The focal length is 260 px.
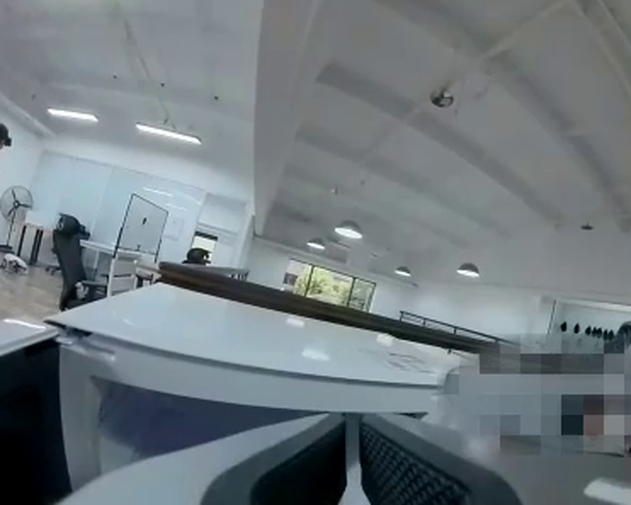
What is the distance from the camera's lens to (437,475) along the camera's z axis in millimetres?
51

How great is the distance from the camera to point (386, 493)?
0.07 metres

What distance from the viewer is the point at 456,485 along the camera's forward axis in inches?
1.75

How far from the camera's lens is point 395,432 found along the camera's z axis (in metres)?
0.07

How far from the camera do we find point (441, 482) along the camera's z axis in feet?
0.16

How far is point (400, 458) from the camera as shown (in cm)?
6.5

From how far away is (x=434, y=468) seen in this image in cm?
5.3
